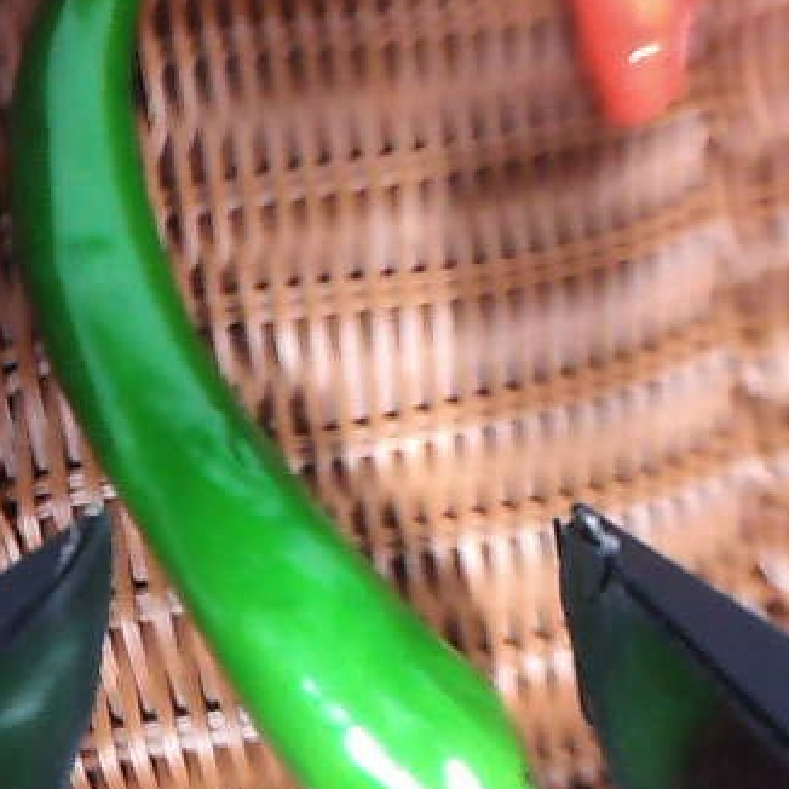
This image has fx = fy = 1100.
Query: Shift needed to aim at the glossy dark-green pepper, excluding any forward motion? (in mm)
Result: Go 6 mm to the right and 37 mm down.
Query: How far does the hand have to reach forward to get level with the glossy dark-green pepper? (in mm)
Result: About 21 mm along the axis.
Query: How should I move — left/right, up/down — so the gripper aims at the woven wicker basket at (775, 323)? (in mm)
Result: About 77 mm to the right and 2 mm up.
Query: Forward distance along the approach axis, fingertips to the woven wicker basket? (in mm)
Result: The woven wicker basket: 81 mm.
